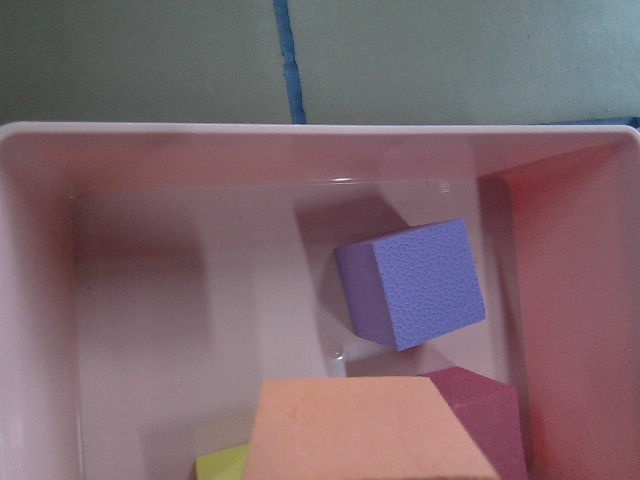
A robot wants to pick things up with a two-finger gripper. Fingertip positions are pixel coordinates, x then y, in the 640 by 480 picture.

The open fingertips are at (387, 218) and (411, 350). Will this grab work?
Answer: Yes

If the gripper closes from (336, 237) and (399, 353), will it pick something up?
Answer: Yes

